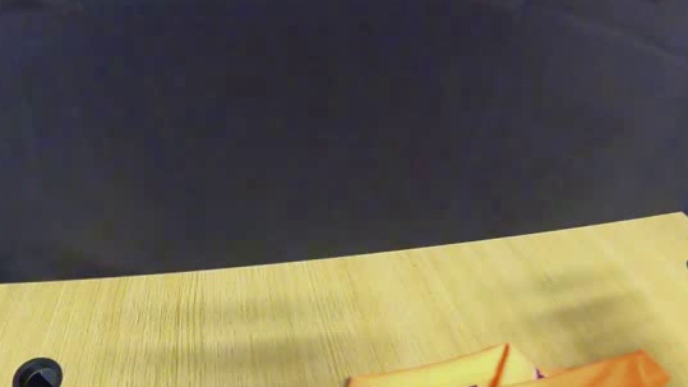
Next: the spot at pixel (x=370, y=27) or the spot at pixel (x=166, y=194), which is closer to the camera?

spot at pixel (x=370, y=27)

What's the camera's distance to the spot at pixel (x=412, y=136) (m)? Number only.

0.341

If I drew a straight line from the spot at pixel (x=412, y=136) to the spot at pixel (x=60, y=182), how long would it be (m)? Number only.

0.306

